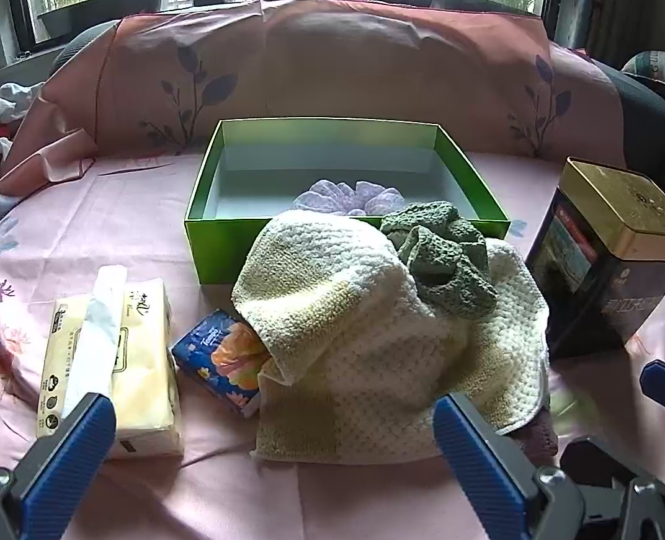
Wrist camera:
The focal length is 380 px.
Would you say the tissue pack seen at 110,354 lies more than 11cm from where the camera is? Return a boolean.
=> True
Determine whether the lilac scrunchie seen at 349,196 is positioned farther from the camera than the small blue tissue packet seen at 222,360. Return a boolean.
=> True
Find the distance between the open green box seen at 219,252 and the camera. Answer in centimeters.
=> Maybe 29.6cm.
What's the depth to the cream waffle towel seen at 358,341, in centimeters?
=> Close to 21.5cm.
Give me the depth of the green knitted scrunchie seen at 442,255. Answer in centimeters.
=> 22.7cm.
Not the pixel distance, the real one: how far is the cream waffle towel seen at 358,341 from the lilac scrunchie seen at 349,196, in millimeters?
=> About 204mm, straight-line.
